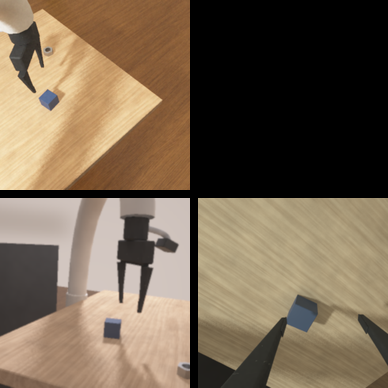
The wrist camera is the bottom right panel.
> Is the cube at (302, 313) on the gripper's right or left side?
left
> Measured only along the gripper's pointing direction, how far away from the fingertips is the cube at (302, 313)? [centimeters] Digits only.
4.1
